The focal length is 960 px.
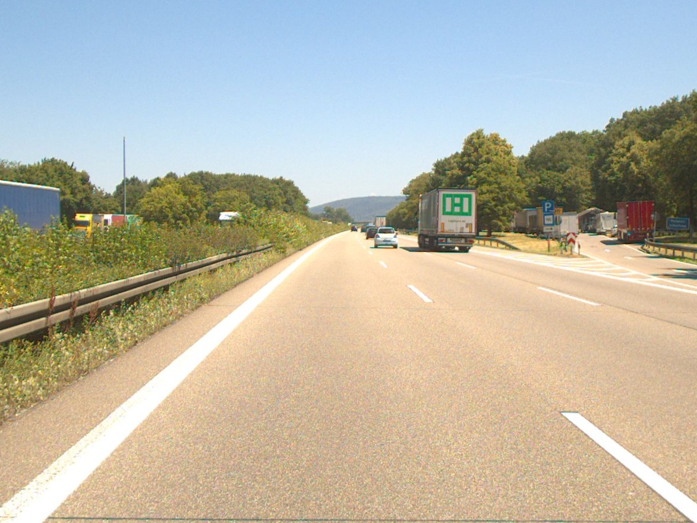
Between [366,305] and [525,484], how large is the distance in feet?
42.2

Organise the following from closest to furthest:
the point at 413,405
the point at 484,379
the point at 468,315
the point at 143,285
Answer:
the point at 413,405, the point at 484,379, the point at 143,285, the point at 468,315

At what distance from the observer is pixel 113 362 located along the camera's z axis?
431 inches

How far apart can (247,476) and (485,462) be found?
157cm

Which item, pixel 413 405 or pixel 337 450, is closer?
pixel 337 450

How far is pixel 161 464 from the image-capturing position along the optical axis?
6.22 m

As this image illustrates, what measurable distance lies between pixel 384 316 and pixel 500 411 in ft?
27.8

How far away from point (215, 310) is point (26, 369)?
26.2 feet

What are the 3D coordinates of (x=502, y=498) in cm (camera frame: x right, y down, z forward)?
(86, 126, 539)

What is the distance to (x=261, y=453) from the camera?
6559 mm

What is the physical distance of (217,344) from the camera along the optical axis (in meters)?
12.4

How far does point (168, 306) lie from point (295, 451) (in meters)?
9.91

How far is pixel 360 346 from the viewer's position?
1235cm

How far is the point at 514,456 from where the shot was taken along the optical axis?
21.4 ft

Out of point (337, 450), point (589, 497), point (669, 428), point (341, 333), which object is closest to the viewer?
point (589, 497)

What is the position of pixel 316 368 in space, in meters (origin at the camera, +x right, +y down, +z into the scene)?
(-0.35, 1.12, 10.55)

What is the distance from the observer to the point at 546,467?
6.22 m

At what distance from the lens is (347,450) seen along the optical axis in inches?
262

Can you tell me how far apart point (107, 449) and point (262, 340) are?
6278 millimetres

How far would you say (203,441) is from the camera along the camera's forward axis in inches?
269

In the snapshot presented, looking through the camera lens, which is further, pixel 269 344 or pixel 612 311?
pixel 612 311

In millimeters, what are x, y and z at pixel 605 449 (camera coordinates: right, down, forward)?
(1797, 1256, 6740)

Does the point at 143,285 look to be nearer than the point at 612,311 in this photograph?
Yes
